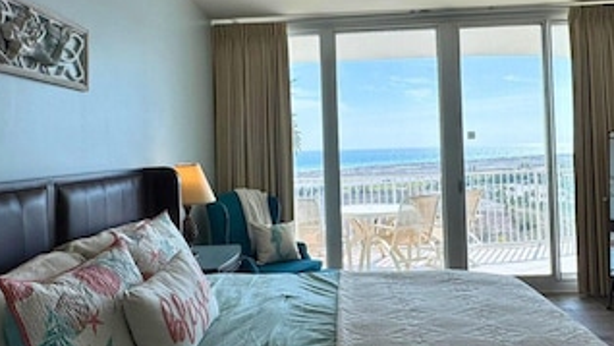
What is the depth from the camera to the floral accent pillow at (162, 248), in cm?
213.7
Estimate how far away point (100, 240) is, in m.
1.899
